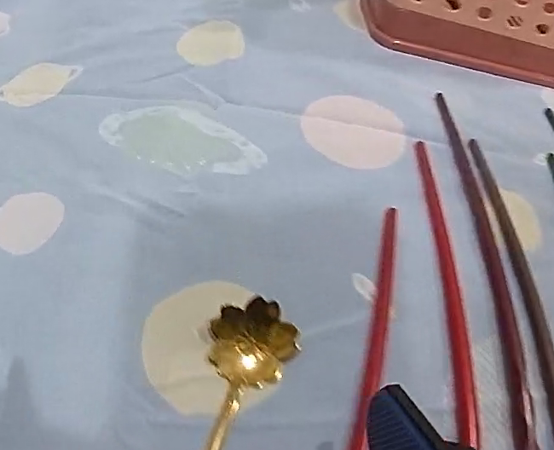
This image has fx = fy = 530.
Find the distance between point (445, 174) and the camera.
0.223 m
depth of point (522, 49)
0.267 m
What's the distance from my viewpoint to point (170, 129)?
0.217 m
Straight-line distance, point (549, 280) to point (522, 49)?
0.142 m
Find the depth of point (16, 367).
0.149 m
